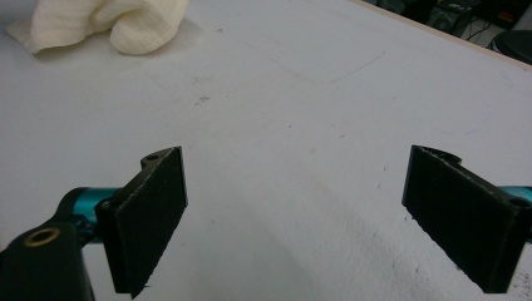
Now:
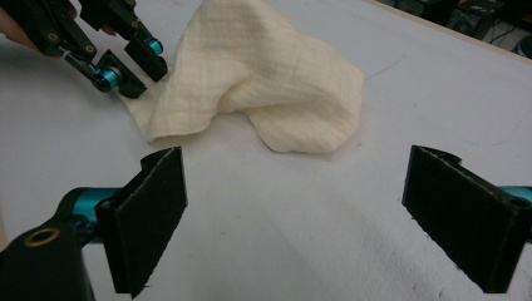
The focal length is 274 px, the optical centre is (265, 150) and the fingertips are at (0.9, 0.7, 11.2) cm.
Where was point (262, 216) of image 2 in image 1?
[251, 205]
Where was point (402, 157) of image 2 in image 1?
[383, 147]
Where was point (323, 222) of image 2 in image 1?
[308, 209]
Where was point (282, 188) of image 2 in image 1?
[269, 179]
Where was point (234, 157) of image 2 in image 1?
[222, 150]
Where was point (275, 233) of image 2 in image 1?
[263, 221]
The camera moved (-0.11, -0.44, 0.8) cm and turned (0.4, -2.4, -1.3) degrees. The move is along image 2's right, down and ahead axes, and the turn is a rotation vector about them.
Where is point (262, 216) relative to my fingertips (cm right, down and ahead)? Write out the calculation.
Same point in image 1: (251, 205)
Lens distortion: small
Corrected for the turn = (251, 205) rotated by (-0.4, 2.4, 1.3) degrees = (261, 207)
Shift in y = 207 - 216 = -9 px, too small to triangulate
Depth by eye: about 17.0 cm
Right of the camera = (x - centre x) * depth / focal length = (262 - 265) * 17.0 / 274 = -0.2 cm
Down from the camera = (y - centre y) * depth / focal length = (216 - 150) * 17.0 / 274 = 4.1 cm
Offset = (right, down, depth) - fingertips = (-0.2, 4.1, 17.0) - (0.9, 0.7, 11.2) = (-1.1, 3.4, 5.8) cm
Between the fingers? no
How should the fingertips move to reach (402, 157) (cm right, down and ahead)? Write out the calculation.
Same point in image 1: (383, 147)
Lens distortion: small
Corrected for the turn = (383, 147) rotated by (-0.4, 2.4, 1.3) degrees = (397, 152)
Shift in x = 397 - 402 = -5 px, too small to triangulate
Depth by eye: about 21.1 cm
Right of the camera = (x - centre x) * depth / focal length = (402 - 265) * 21.1 / 274 = 10.6 cm
Down from the camera = (y - centre y) * depth / focal length = (157 - 150) * 21.1 / 274 = 0.5 cm
Offset = (right, down, depth) - fingertips = (10.6, 0.5, 21.1) - (0.9, 0.7, 11.2) = (9.7, -0.2, 9.9) cm
Between the fingers? no
